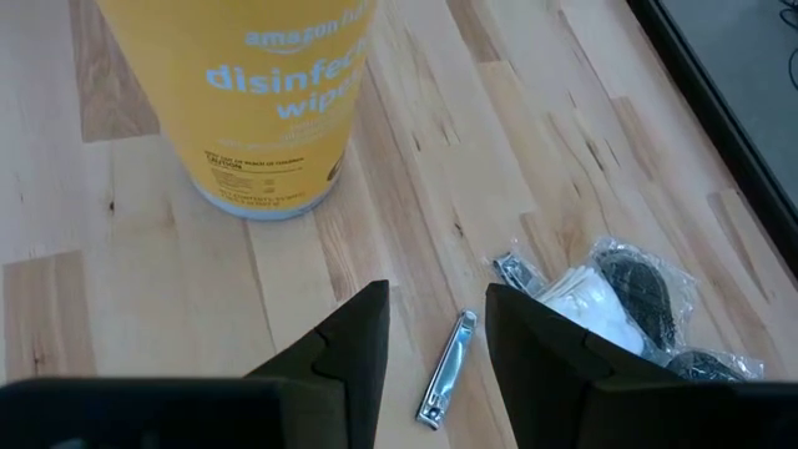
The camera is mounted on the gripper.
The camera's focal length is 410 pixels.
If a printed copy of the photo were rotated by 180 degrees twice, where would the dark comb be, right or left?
right
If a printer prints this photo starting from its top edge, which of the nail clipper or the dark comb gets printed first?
the dark comb
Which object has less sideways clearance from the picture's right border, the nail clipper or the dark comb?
the dark comb
